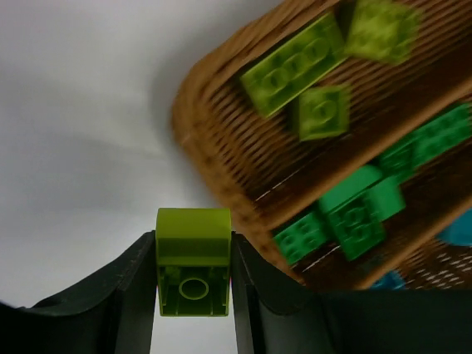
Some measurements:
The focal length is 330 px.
If I nudge the gripper to the left, will it move toward the brown woven wicker tray at pixel (266, 174)? Answer yes or no.
no

Would moving right or moving left take the gripper away from the small dark green lego at pixel (304, 236)?
left

Hey, if I nudge the gripper 18 centimetres forward, are the fingertips going to end up past the green brick at pixel (308, 56)? Answer yes or no.
yes

Moving the brown woven wicker tray at pixel (266, 174) toward the green brick at pixel (308, 56): up or down, as seen in the picture?
up

Ignoring left and right, is the small dark green lego at pixel (304, 236) up or down from the green brick at pixel (308, 56) in the picture?
down

Say the robot moves its gripper 4.2 centimetres forward in the direction it's pointing. Would the fingertips end up short of where they'd be level with the brown woven wicker tray at pixel (266, 174)? Answer yes or no.
yes

Along the image's horizontal axis, which side of the green brick at pixel (308, 56) do the jaws fall on?
left

